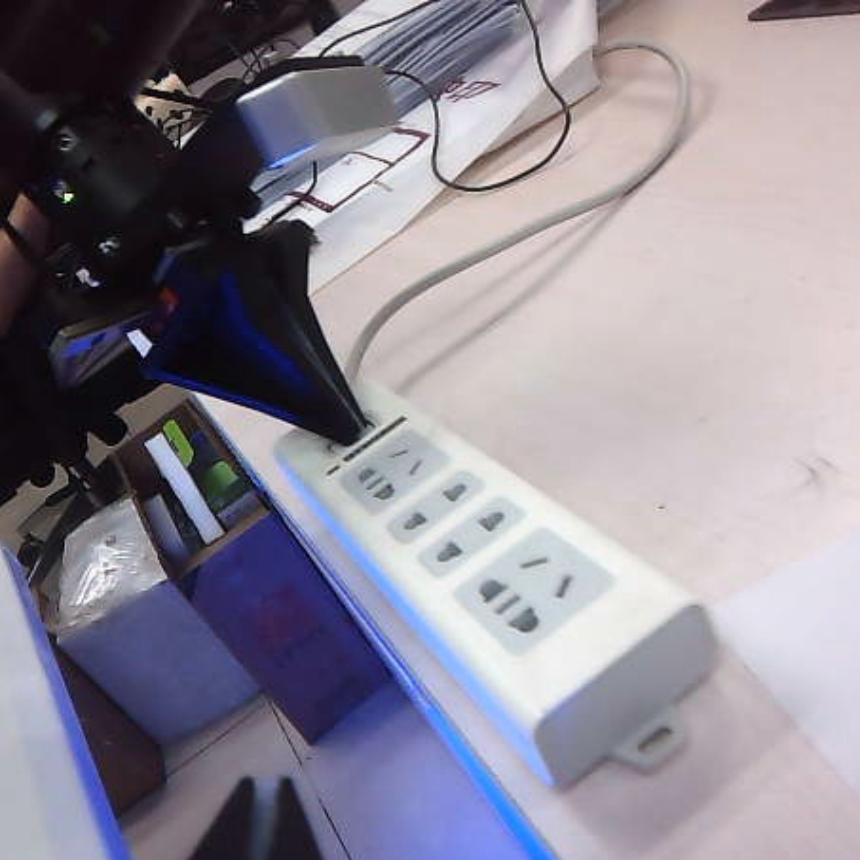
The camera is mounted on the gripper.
The physical width of the power strip comes out to 2 inches.
The image puts the power strip at a depth of 8 inches.
